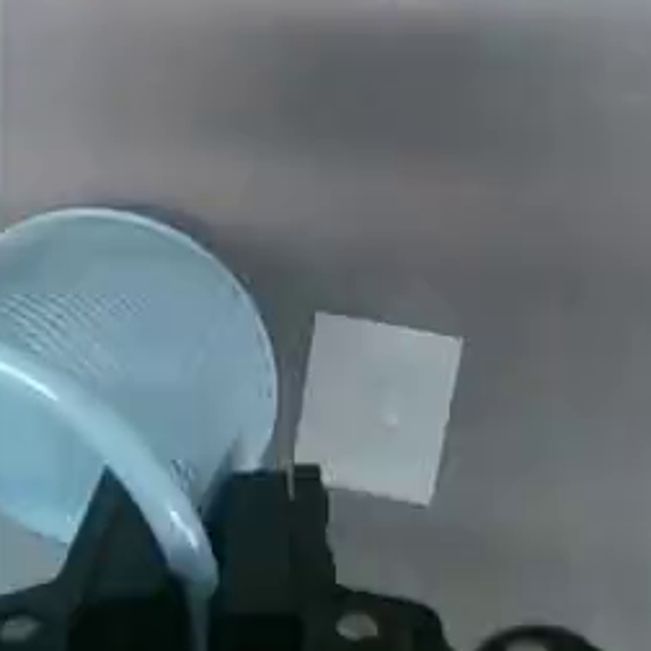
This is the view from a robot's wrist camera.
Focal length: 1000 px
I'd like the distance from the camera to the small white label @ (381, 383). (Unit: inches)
9.6in.
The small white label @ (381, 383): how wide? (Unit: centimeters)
3.4cm.
